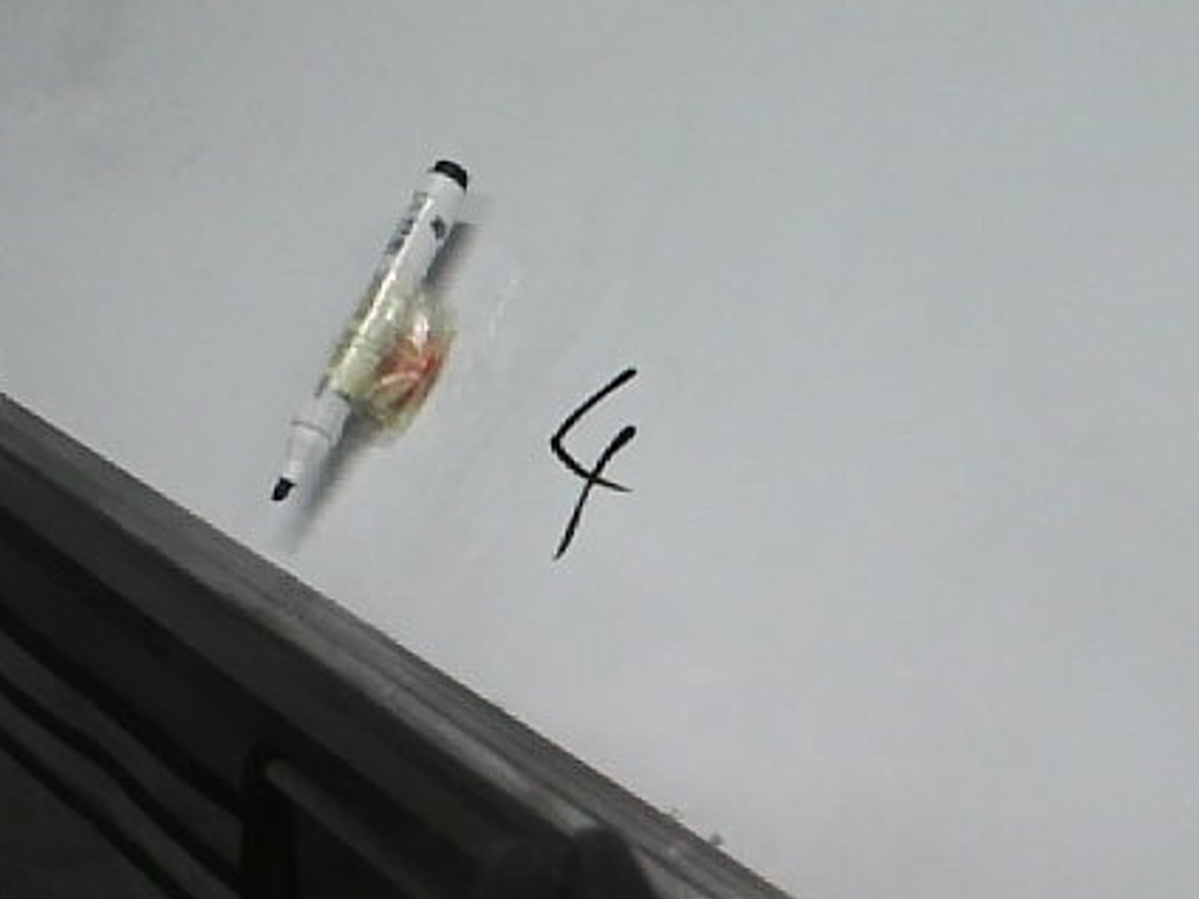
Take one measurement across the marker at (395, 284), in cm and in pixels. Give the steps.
True span ~ 12.9 cm
Edges: (279, 502), (459, 165)
Span in pixels = sqrt((459 - 279)**2 + (502 - 165)**2) = 382 px
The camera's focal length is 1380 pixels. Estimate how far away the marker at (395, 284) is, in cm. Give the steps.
Distance = focal length * true span / span in pixels = 1380 * 12.9 / 382 = 46.6 cm
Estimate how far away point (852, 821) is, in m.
0.323
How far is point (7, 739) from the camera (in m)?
0.778
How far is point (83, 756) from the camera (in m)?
0.704
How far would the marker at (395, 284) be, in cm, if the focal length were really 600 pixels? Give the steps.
Distance = focal length * true span / span in pixels = 600 * 12.9 / 382 = 20.3 cm
